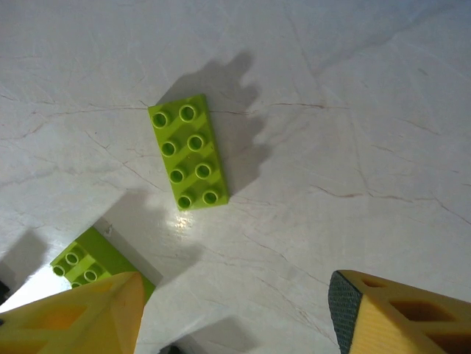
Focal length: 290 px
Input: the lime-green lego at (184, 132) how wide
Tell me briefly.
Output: Probably around 32 mm.
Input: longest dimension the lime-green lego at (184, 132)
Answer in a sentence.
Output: I'd guess 61 mm.
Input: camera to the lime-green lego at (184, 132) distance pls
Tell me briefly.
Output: Estimated at 158 mm.
